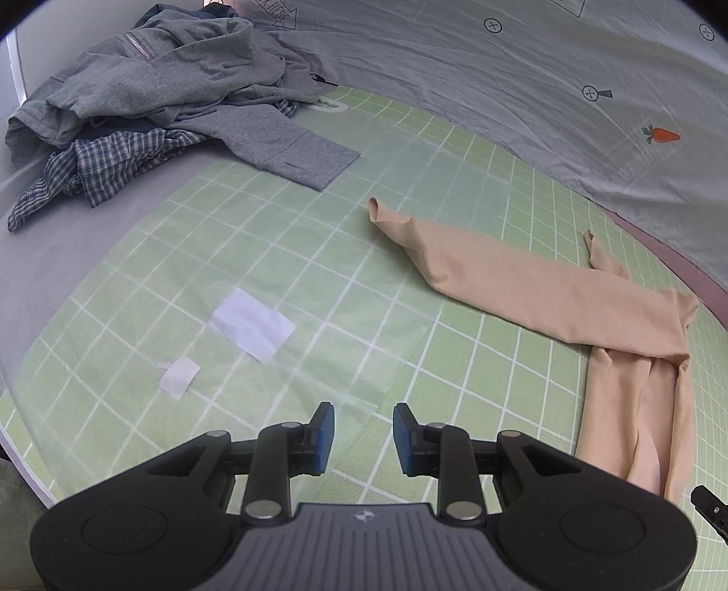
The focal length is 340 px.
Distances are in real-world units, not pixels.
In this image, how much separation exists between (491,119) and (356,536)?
612 millimetres

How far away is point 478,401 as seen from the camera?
0.795 ft

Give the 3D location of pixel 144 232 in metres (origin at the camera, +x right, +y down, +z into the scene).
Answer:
(-0.205, -0.094, 0.262)

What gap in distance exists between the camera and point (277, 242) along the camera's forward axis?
0.28 metres

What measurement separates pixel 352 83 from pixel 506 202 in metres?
0.36

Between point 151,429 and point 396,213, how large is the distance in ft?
0.91

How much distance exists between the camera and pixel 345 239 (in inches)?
11.72

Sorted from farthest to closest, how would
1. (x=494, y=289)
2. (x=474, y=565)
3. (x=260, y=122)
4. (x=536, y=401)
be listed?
(x=260, y=122) > (x=494, y=289) > (x=536, y=401) > (x=474, y=565)

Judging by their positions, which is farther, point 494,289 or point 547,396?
point 494,289

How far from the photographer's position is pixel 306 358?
234 mm

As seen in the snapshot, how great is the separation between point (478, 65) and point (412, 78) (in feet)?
0.40

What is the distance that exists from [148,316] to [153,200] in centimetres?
14.8

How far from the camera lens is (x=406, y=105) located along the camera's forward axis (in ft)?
1.60

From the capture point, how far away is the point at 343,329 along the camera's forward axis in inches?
9.90

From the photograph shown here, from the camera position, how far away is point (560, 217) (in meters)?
0.41

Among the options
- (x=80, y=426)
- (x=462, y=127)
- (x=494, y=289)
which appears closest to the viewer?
(x=80, y=426)

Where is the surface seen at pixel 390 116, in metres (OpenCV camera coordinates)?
(0.044, -0.341, 0.460)

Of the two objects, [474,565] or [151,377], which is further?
[151,377]

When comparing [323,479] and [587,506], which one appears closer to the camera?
[587,506]

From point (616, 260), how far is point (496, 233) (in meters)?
0.24

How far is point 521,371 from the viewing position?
0.26 meters

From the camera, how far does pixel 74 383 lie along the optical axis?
0.18 meters

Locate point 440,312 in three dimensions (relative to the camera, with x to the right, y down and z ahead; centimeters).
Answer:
(6.4, -1.6, 27.7)
